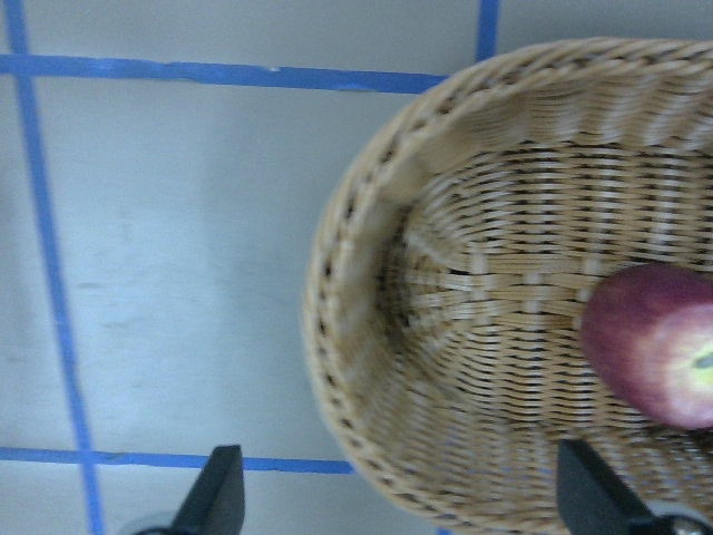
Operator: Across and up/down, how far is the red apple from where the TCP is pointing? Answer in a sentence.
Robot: The horizontal and vertical correction to target the red apple is 12.5 cm right and 2.3 cm up.
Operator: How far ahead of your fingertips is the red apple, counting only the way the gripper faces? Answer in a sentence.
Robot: Moving straight along its axis, the tool tip reaches the level of the red apple after 8.8 cm.
